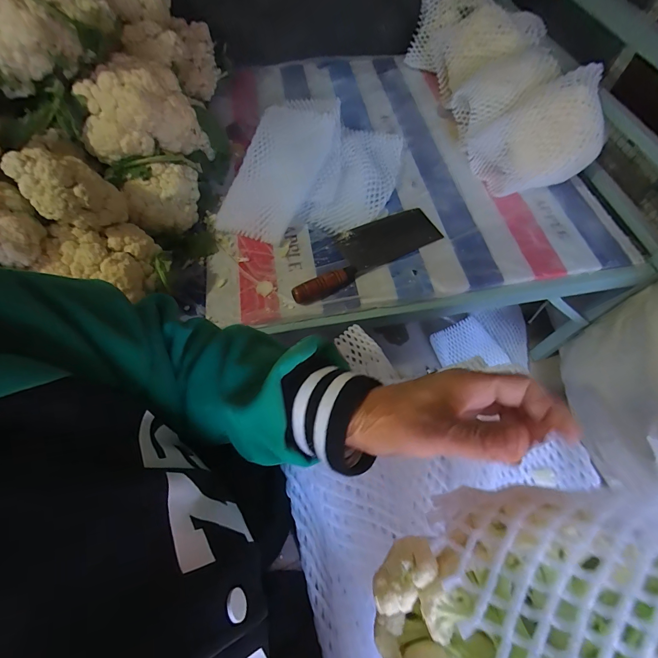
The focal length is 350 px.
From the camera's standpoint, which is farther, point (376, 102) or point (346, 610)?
point (376, 102)

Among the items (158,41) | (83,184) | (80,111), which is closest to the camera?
(83,184)

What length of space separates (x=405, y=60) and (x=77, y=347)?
3.311 ft

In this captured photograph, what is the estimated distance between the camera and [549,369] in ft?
3.081

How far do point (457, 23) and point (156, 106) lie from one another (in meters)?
0.707

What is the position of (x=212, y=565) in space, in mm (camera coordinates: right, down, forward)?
(-69, 139, 206)

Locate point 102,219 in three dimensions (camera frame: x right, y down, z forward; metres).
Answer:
(-0.300, -0.146, 0.463)

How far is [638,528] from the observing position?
0.166 meters

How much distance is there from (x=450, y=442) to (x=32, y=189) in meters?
0.518

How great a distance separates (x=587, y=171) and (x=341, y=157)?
480 millimetres

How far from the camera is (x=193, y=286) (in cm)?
55.3

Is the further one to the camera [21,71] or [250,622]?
[21,71]

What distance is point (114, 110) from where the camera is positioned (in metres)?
0.488

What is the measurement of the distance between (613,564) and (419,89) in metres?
0.961

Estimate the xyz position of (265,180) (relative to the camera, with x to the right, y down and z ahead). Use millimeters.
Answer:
(-116, -273, 639)

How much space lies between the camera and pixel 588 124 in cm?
59.4

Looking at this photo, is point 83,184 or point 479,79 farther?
point 479,79

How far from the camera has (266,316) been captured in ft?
1.737

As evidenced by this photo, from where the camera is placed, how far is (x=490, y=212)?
0.636m

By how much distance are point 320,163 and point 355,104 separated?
29.4cm

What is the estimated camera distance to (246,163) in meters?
0.638

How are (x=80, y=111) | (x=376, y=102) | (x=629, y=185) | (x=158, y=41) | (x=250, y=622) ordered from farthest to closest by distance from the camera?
(x=629, y=185), (x=376, y=102), (x=158, y=41), (x=80, y=111), (x=250, y=622)

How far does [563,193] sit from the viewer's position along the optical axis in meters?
0.679
